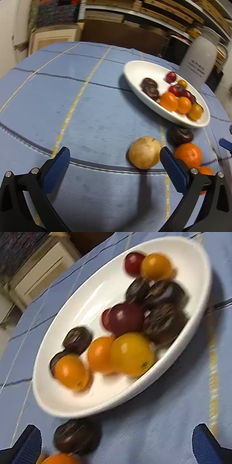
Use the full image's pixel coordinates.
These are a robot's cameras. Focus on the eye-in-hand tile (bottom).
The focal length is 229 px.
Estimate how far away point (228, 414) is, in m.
0.140
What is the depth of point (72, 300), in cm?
35.7
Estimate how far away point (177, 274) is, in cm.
24.5
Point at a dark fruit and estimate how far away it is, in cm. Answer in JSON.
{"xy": [76, 436], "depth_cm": 18.9}
